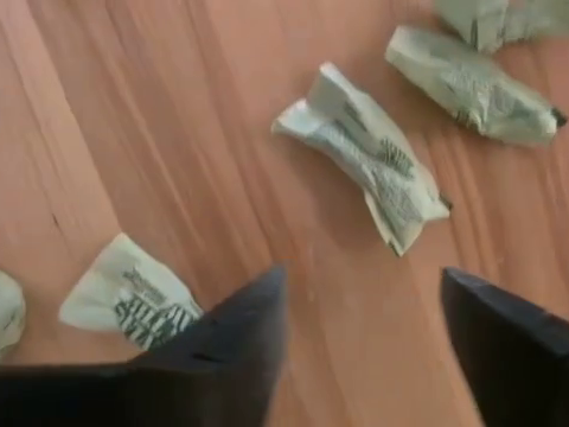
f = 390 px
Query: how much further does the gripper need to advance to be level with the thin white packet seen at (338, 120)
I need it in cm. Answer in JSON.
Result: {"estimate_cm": 3}
